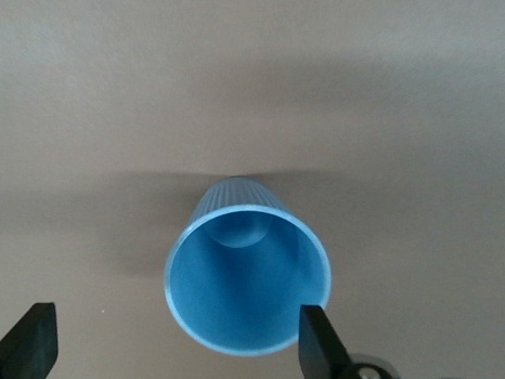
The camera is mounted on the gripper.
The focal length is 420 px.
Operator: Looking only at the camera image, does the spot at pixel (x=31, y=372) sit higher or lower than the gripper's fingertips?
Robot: lower
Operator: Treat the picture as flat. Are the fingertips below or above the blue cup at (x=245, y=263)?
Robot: below
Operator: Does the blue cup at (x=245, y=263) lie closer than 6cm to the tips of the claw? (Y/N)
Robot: N
